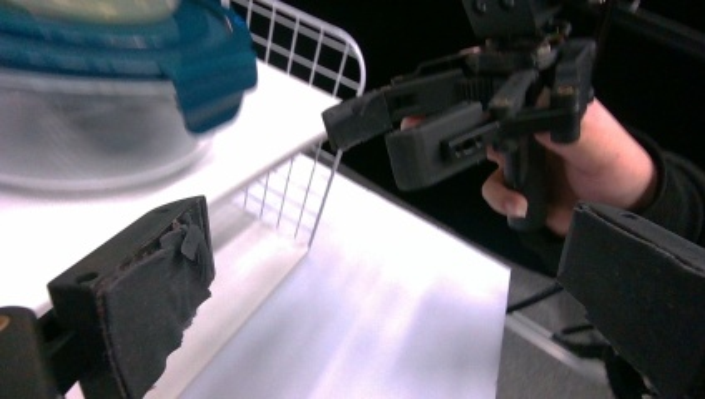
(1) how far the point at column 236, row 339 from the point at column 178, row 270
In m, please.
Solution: 0.294 m
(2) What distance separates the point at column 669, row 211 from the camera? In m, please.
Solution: 0.206 m
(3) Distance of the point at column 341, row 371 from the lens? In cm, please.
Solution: 34.3 cm
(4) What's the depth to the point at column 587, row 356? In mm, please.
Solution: 1309 mm
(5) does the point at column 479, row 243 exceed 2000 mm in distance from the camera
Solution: no
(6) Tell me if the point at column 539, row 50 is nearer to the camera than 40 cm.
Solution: yes
